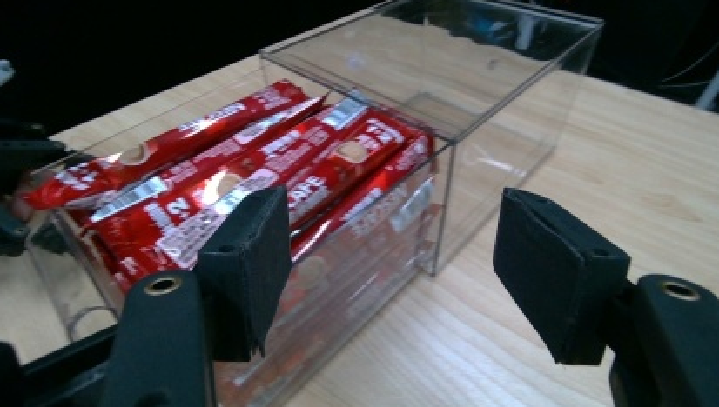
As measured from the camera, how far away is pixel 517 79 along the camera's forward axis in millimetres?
327

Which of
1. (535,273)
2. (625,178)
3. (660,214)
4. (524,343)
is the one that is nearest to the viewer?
(535,273)

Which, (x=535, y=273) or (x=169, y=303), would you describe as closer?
(x=169, y=303)

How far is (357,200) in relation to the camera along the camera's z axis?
0.167 meters

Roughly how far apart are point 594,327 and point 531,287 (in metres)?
0.015

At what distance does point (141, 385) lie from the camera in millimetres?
48

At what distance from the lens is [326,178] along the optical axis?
0.513 feet

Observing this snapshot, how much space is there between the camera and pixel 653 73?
1.393 m

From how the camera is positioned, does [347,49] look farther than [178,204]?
Yes

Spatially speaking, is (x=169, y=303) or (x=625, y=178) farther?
(x=625, y=178)

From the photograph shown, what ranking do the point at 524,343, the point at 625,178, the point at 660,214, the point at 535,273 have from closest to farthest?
the point at 535,273 < the point at 524,343 < the point at 660,214 < the point at 625,178

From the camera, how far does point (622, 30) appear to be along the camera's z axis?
4.666 ft

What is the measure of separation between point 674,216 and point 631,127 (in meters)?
0.120

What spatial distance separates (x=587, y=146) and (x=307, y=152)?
0.937 feet

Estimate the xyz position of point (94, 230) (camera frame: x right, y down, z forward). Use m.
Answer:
(-0.115, 0.012, 0.164)

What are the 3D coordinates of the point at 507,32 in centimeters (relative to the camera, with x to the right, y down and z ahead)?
(12.3, -14.3, 31.2)

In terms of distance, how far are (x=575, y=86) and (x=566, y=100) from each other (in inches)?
0.53

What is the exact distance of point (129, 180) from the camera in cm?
18.3

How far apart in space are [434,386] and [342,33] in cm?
25.2

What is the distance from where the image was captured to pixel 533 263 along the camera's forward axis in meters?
0.084

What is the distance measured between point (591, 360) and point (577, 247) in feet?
0.080

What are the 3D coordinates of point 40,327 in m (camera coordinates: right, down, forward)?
(-0.199, 0.078, 0.236)

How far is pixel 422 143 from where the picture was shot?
19.5 centimetres
